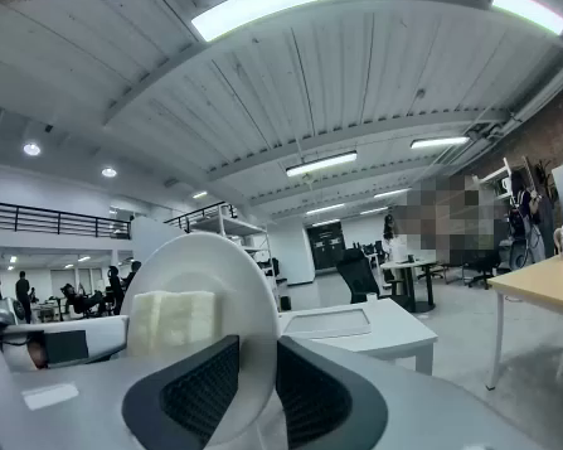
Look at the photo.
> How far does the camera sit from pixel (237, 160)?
2.808 m
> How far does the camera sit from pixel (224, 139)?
2.289 m
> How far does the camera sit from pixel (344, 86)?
1.767 m
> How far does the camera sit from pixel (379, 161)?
3.744 m
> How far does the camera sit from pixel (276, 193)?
4.424 m
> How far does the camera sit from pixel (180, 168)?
2.399 m
